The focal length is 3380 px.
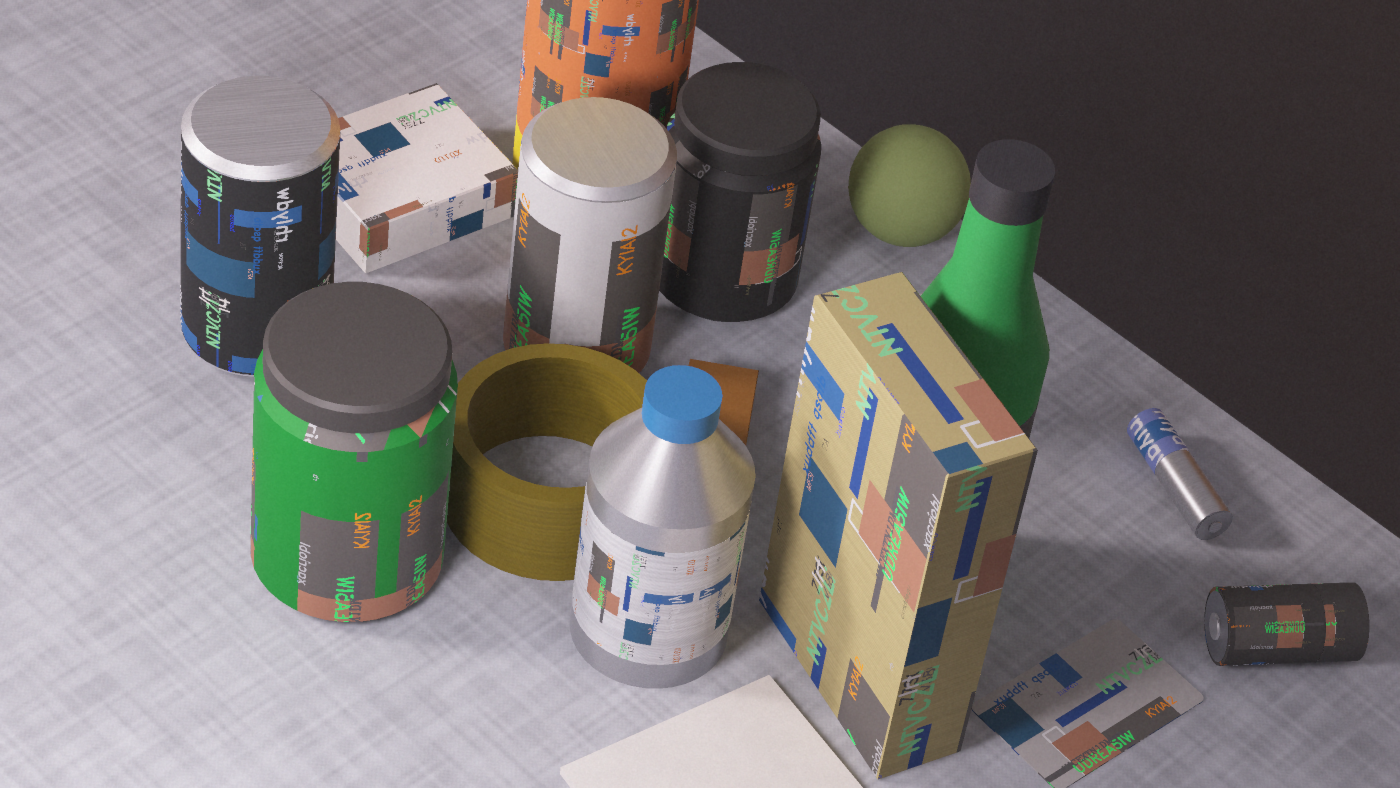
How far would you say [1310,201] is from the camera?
261.0cm

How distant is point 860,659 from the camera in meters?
1.335

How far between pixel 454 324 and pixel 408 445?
0.207 meters

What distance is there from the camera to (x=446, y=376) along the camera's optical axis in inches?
51.73

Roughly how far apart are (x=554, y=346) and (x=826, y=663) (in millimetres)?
186

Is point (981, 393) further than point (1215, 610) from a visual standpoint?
No

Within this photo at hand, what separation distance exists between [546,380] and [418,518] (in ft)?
0.396

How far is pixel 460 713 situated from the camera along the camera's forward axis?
1352 millimetres

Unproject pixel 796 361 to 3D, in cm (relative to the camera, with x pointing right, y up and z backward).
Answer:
(4.3, 1.5, -151.6)

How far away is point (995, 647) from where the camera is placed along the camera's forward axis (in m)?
1.408

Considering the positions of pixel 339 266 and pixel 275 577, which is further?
pixel 339 266

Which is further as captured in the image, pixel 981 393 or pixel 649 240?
pixel 649 240

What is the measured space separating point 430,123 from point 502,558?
0.833 feet

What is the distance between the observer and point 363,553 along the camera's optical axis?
1.343 meters

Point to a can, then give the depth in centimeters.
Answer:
(590, 229), 141.2 centimeters

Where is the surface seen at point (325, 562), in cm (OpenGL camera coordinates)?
(-14.9, -6.7, -134.7)

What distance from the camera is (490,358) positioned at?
4.685 ft

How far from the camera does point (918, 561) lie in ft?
4.153
